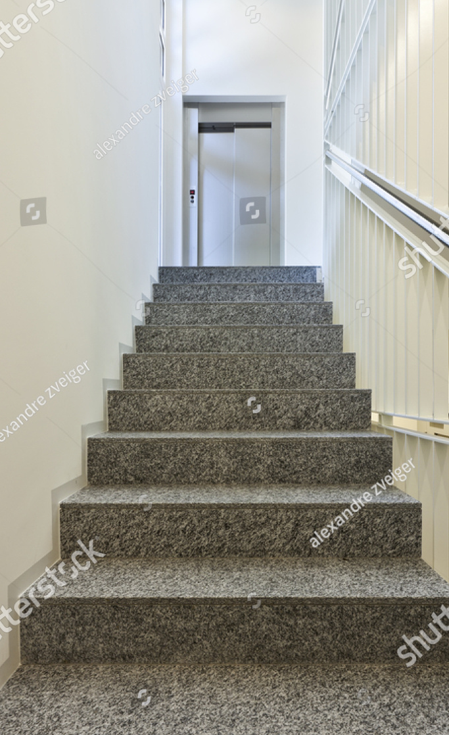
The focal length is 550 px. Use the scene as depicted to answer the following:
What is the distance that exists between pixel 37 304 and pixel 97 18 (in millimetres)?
1193

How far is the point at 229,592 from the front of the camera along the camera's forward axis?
44.8 inches

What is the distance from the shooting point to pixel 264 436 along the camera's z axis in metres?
1.68

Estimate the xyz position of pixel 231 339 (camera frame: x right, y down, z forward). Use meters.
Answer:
(0.03, -0.11, 2.33)

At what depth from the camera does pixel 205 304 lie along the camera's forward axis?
8.53 ft

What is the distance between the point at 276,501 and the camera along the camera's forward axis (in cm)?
138

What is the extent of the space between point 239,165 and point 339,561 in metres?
3.77

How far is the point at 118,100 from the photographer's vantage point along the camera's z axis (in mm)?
2303

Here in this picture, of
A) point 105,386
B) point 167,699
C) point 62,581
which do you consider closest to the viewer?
point 167,699

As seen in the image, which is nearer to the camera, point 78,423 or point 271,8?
point 78,423

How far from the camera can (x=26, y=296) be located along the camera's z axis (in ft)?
4.19

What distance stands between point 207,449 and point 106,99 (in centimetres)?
133

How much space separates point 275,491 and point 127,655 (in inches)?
23.6

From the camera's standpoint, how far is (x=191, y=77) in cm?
439

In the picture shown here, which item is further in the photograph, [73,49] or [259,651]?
[73,49]

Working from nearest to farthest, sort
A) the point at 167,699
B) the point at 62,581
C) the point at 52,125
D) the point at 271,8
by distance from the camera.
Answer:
the point at 167,699
the point at 62,581
the point at 52,125
the point at 271,8

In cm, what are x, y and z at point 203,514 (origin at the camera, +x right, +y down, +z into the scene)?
(-5, 38, 138)

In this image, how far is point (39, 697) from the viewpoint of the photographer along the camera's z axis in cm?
100

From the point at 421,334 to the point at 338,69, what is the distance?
181cm

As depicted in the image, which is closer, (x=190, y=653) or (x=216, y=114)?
(x=190, y=653)

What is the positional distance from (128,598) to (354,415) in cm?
109

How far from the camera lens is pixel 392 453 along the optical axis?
1663mm

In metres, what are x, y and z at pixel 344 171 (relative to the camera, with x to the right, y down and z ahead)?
(0.51, -0.82, 2.44)
